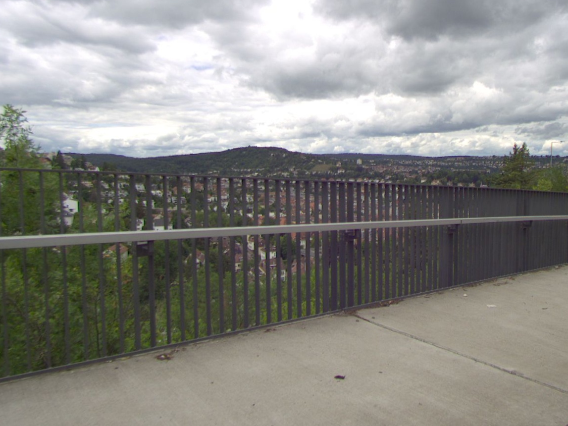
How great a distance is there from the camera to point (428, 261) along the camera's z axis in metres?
5.91

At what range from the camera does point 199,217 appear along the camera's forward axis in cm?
394

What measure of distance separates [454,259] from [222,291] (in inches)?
1333

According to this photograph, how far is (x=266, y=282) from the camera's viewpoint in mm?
48104

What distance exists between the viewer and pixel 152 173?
3831mm

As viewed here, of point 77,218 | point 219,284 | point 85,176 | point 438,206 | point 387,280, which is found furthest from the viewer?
point 219,284

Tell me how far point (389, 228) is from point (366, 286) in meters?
10.3

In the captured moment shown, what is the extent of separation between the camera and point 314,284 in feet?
55.1

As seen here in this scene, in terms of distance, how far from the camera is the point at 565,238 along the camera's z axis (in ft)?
28.0

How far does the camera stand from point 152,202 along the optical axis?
383 centimetres

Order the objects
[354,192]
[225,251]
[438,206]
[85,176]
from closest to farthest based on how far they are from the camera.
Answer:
[85,176] → [225,251] → [354,192] → [438,206]

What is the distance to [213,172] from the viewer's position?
3905 mm

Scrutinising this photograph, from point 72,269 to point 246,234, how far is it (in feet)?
20.1

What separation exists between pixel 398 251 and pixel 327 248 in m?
1.07

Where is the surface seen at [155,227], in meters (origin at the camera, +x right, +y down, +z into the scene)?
(-0.95, 0.10, 3.77)

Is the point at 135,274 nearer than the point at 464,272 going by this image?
No

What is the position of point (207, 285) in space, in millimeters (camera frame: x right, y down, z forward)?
(-5787, 5356, 38603)

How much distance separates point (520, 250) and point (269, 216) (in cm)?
488

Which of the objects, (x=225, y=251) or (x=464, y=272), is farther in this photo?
(x=464, y=272)

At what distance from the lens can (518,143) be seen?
71988mm

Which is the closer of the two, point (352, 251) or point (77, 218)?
point (352, 251)

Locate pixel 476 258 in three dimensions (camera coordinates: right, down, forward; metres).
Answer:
(2.67, 0.61, 6.65)

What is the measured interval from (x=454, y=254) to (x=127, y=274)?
14.8 ft
